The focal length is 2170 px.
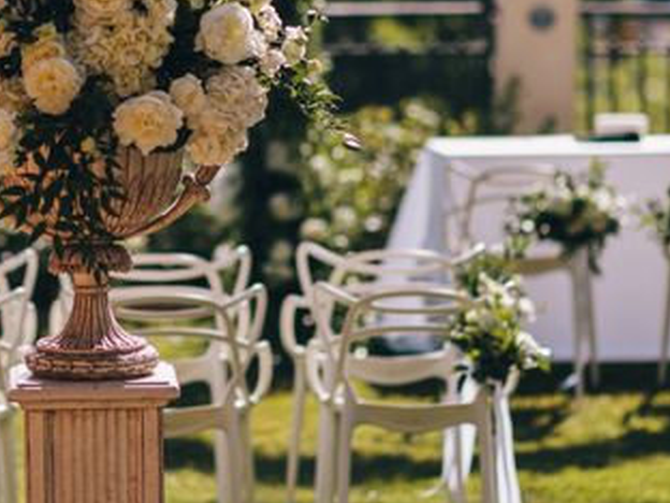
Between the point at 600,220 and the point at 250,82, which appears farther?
the point at 600,220

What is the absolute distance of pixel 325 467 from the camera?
6.87 meters

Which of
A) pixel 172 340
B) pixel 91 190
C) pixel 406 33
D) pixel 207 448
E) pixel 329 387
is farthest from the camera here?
pixel 406 33

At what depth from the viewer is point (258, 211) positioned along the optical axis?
10073mm

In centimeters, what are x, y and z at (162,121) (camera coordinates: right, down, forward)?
(-34, -26, 428)

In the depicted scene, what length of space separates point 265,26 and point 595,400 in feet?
15.0

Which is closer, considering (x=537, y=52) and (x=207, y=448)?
(x=207, y=448)

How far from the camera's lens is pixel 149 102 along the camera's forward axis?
4.28 m

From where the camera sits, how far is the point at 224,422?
6.33 m

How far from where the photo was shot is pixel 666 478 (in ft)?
25.2

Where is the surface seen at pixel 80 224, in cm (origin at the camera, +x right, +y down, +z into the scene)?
(-52, -5, 445)

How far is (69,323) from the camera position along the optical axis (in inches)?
184

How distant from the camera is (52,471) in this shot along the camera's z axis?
15.1 ft

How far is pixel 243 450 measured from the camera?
6771 mm

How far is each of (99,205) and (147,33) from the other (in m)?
0.36

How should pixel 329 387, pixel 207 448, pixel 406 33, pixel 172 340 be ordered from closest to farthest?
pixel 329 387 < pixel 207 448 < pixel 172 340 < pixel 406 33

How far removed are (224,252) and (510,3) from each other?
4.42 metres

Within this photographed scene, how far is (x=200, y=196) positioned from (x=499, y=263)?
203 centimetres

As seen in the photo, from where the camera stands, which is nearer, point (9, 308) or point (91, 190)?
point (91, 190)

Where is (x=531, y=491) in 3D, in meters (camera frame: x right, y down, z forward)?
(0.67, 0.82, 7.54)

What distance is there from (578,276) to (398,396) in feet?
2.91

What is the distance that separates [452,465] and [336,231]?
121 inches

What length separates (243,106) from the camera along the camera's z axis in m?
4.43
